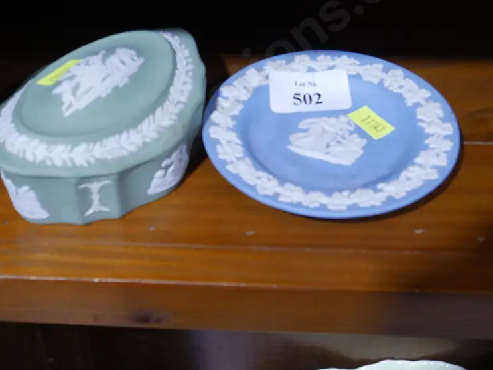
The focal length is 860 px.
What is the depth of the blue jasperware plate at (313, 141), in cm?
39.4
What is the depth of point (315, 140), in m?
0.388
